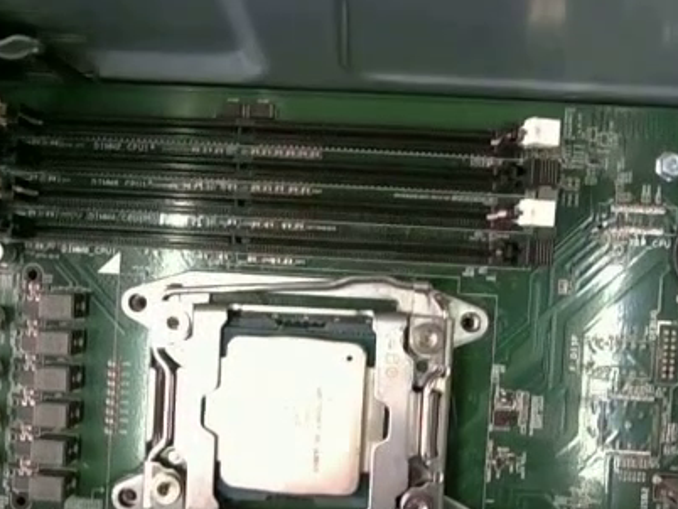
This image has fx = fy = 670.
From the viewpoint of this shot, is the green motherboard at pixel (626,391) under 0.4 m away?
yes
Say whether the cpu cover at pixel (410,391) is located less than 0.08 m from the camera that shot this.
no
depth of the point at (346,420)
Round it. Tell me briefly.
Maybe 0.18 m.
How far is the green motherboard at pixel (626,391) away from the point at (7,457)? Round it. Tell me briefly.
It's about 0.18 m.
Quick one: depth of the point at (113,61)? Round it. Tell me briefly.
I'd estimate 0.19 m.
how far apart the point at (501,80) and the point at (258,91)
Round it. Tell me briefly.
Approximately 0.07 m.
